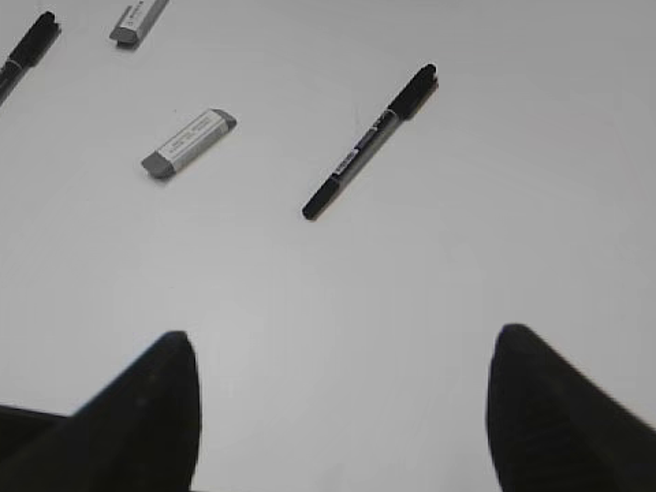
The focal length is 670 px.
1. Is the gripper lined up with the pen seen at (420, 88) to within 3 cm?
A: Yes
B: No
B: No
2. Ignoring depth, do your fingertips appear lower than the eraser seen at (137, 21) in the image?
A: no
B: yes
B: yes
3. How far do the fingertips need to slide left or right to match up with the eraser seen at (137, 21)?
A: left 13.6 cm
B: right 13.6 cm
A: left 13.6 cm
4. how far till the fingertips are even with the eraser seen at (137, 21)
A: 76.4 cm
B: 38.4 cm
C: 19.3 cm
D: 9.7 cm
B: 38.4 cm
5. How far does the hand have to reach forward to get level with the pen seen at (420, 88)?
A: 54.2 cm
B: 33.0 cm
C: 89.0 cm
B: 33.0 cm
